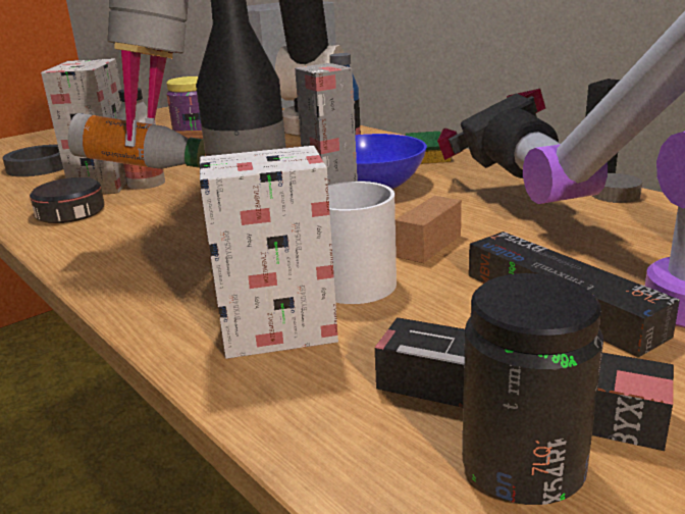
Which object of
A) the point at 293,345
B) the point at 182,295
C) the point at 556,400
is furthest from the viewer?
the point at 182,295

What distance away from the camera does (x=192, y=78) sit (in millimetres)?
1189

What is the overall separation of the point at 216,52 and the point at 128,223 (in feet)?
1.04

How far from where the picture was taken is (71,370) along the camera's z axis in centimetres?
217.6

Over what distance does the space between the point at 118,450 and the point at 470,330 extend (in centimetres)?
165.4

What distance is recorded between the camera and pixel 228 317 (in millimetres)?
524

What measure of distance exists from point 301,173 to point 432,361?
0.16 m

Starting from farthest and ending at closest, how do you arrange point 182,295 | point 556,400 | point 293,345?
point 182,295 > point 293,345 > point 556,400

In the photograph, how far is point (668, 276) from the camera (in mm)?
549

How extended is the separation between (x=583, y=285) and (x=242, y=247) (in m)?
0.27

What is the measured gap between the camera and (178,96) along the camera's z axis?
115.0cm

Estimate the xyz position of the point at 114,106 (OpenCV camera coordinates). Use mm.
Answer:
(-316, -208, 942)

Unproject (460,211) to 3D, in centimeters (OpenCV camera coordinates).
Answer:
(12.6, -4.9, 72.5)

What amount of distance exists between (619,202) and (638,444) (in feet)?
1.47

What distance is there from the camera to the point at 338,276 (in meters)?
0.60

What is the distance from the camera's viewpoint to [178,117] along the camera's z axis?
116.7cm

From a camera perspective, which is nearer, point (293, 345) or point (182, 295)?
point (293, 345)

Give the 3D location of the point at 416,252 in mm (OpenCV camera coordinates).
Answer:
(74, -5, 679)

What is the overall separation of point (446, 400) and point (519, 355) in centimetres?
13.6

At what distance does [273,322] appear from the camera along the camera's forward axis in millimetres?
533

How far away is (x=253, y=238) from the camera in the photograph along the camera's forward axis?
50.1cm
